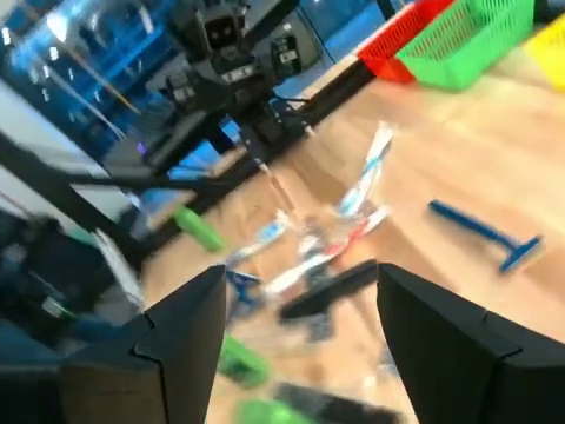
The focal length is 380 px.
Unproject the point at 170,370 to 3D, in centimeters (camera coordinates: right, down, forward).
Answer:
(-1.8, 2.6, 6.1)

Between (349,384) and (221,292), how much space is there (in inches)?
11.20

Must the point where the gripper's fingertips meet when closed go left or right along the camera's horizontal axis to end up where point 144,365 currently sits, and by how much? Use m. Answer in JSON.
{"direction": "left", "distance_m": 0.027}

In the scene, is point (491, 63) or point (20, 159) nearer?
point (491, 63)

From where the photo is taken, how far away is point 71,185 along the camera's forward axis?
0.66m

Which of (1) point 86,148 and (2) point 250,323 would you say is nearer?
(2) point 250,323

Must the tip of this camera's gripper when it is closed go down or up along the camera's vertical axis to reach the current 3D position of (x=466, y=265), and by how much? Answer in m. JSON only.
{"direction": "down", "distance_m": 0.030}

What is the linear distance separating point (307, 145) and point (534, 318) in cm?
46.2

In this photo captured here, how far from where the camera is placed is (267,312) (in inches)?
17.78

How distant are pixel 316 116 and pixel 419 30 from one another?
0.759 feet

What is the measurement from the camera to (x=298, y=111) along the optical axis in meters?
0.75

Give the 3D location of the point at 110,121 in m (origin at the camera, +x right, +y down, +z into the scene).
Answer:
(-1.523, -0.795, 3.288)

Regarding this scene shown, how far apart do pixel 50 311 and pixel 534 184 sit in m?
0.86

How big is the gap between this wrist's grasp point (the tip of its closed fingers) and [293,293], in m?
0.34

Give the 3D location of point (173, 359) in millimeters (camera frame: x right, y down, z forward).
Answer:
(-18, 25, 62)

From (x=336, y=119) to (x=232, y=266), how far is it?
32.2cm

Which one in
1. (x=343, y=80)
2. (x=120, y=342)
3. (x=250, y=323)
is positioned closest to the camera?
(x=120, y=342)

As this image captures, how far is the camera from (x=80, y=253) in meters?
0.91

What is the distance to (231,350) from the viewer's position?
36.6 centimetres

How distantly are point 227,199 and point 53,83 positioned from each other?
121.98 inches

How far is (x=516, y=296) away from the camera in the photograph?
0.998ft

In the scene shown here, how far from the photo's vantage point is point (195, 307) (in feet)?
0.25

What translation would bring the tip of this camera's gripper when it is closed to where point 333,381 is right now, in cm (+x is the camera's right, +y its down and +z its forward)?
(3.9, 13.5, 23.6)

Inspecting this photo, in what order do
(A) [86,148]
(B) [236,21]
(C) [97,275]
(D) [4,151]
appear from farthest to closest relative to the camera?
(A) [86,148] > (C) [97,275] > (D) [4,151] > (B) [236,21]

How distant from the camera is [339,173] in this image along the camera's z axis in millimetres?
562

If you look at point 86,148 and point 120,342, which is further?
point 86,148

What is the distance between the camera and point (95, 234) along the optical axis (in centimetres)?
70.2
